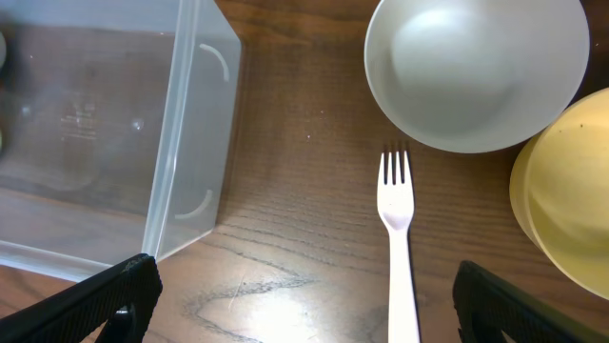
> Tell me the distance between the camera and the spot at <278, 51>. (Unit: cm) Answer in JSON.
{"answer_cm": 24.5}
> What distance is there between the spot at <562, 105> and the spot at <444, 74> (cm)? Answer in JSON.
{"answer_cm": 7.5}
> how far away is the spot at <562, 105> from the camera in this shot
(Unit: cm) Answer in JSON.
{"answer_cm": 16.7}
